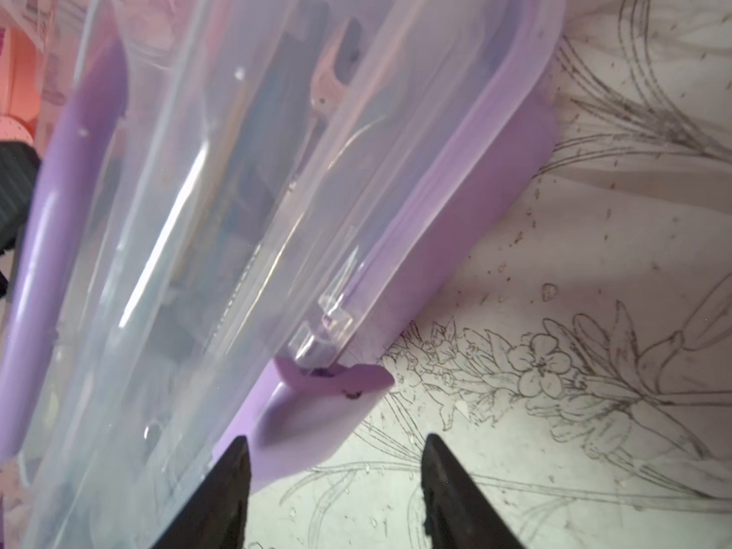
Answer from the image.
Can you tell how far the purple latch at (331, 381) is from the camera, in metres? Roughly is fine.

0.10 m.

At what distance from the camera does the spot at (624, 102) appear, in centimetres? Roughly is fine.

12 cm.

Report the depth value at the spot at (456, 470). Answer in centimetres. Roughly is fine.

8 cm.

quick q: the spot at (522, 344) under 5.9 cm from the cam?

No.

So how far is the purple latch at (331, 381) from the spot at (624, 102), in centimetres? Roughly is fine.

13 cm.

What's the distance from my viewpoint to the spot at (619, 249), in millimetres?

124 mm.

